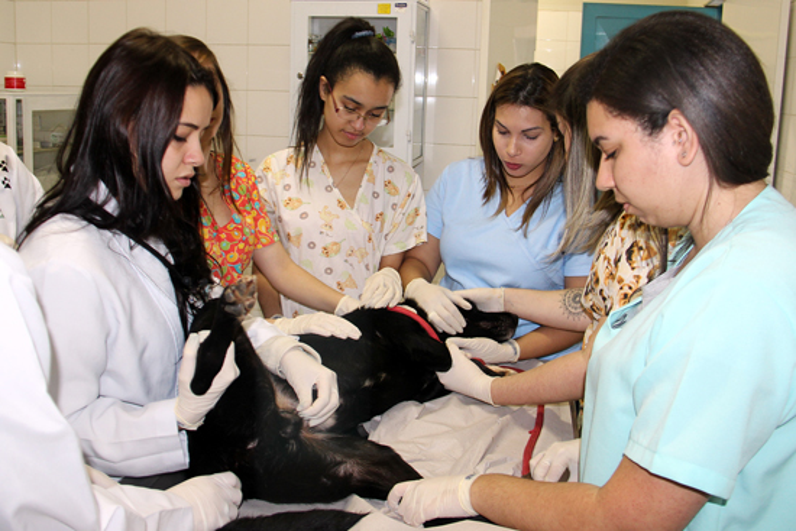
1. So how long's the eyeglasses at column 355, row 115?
0.13 m
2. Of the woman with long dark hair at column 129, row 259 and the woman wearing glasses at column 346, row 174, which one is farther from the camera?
the woman wearing glasses
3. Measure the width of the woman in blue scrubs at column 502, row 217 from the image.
0.37 m
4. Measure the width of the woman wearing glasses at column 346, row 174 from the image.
0.37 m
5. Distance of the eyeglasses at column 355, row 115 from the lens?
1.83 m
